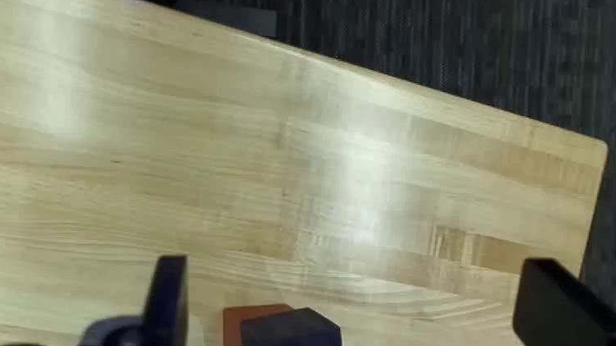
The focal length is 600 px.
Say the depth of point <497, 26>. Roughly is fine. About 1698 millimetres from the camera.
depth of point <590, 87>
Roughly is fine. Roughly 1815 millimetres from the viewpoint.
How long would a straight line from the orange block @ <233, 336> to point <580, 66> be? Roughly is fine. 1654 millimetres or so.
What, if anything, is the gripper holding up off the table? Nothing that can be seen
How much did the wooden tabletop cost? The photo doesn't show what the tabletop cost, so I can't tell.
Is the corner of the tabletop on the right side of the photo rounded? Yes, it's rounded
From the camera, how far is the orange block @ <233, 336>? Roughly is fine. Looks like 413 millimetres.
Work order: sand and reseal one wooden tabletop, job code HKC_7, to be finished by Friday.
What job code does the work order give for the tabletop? HKC_7
